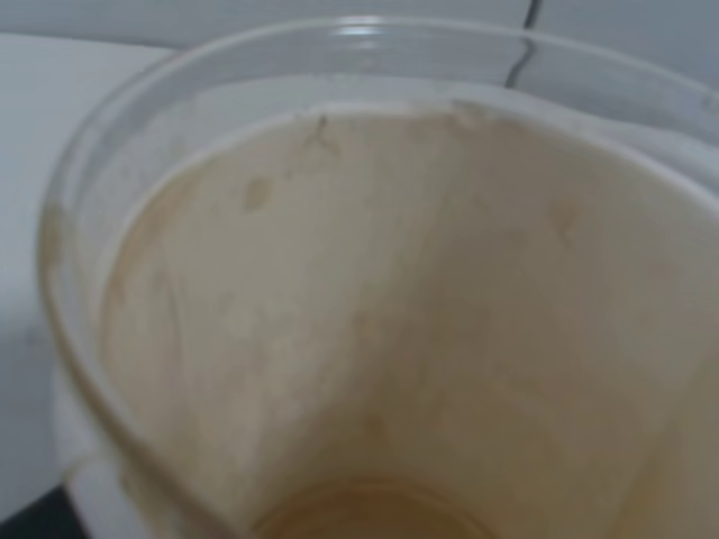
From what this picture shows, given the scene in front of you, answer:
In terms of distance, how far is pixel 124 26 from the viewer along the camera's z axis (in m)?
0.29

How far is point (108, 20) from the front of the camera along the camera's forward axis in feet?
0.96
